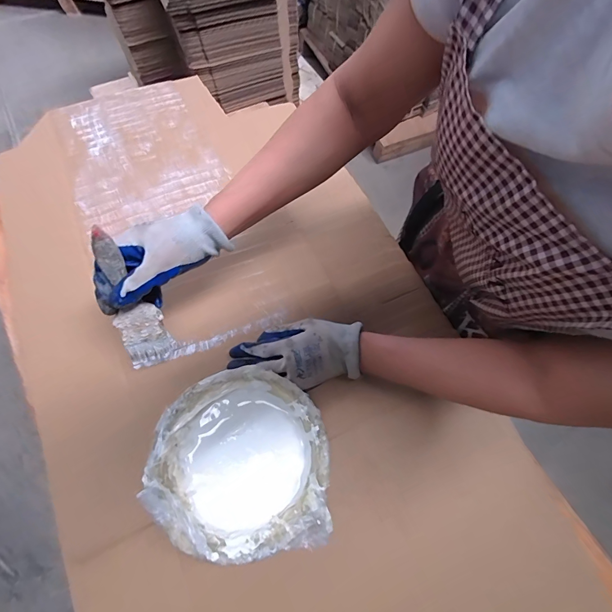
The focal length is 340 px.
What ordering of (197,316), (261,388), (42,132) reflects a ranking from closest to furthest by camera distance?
(261,388) → (197,316) → (42,132)

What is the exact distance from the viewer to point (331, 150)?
0.384 m

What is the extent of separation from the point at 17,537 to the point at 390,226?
5.589ft

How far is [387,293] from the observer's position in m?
0.549

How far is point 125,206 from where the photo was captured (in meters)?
0.572

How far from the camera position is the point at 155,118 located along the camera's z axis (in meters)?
0.690

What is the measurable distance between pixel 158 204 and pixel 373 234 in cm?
36.7

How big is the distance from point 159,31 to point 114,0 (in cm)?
14.5

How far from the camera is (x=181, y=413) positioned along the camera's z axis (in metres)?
0.388

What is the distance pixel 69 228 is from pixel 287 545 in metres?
0.571

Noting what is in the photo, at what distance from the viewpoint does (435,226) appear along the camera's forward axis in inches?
21.39

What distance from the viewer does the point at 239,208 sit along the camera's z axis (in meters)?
0.376

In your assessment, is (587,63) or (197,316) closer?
(587,63)

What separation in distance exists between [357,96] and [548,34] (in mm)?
195

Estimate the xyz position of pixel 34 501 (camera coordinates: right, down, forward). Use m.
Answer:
(-0.880, 0.635, 1.120)

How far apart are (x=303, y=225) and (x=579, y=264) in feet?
1.337

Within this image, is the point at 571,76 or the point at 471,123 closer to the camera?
the point at 571,76

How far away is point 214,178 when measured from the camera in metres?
0.611

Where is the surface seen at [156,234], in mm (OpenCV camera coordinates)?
(-153, -73, 354)

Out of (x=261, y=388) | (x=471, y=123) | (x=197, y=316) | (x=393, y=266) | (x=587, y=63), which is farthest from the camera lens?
(x=393, y=266)

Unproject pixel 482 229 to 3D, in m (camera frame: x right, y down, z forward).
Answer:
(0.151, -0.065, 0.296)

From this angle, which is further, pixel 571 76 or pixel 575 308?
pixel 575 308

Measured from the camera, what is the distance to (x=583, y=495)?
126.8 cm
